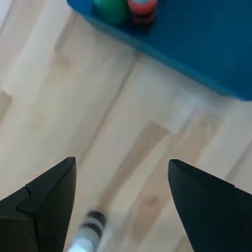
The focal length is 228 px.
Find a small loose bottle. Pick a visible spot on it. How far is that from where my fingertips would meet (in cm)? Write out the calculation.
Where the fingertips would meet: pixel (123, 167), depth: about 11.0 cm
Small loose bottle: pixel (88, 234), depth: about 27.6 cm
Ahead = object depth - fingertip depth = 27.6 - 11.0 = 16.6 cm
Right of the fingertips: about -2.7 cm
Down from the fingertips: about 11.2 cm
Total distance = sqrt(ahead^2 + right^2 + down^2) = sqrt(16.6^2 + (-2.7)^2 + 11.2^2) = 20.2 cm
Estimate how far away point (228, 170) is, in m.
0.308
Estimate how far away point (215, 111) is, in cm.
30.5
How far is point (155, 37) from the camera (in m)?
0.313
